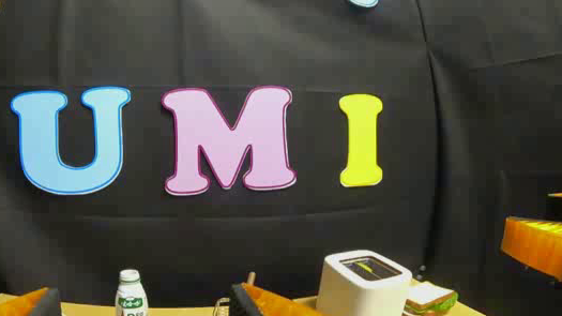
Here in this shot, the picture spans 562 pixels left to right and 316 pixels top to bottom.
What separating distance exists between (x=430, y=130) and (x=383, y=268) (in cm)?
70.7

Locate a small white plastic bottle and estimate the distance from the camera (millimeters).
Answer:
(130,311), 556 millimeters

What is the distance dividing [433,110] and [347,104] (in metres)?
0.406

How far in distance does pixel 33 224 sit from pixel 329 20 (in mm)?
1156

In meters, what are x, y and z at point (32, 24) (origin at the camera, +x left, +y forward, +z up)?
(0.679, 0.718, 0.448)

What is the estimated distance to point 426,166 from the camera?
3.848ft

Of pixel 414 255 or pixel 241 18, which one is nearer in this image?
pixel 241 18

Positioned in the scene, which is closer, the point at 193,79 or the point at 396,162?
the point at 193,79

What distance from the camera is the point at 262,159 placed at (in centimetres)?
97.5

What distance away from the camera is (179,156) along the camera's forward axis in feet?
2.896

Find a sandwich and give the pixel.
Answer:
[429,297]

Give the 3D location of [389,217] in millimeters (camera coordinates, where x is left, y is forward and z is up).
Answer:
(-378, 1109, -222)

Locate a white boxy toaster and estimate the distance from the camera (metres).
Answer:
(363, 290), 0.594 metres

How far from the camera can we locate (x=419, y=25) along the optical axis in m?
1.242

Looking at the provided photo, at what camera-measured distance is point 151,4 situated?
2.824 ft

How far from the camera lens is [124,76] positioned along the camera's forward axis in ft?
2.730

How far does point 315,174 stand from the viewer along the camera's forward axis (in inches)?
40.20

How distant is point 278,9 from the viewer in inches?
39.67

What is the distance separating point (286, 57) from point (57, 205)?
820 mm

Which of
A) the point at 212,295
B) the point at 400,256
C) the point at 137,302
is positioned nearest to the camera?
the point at 137,302
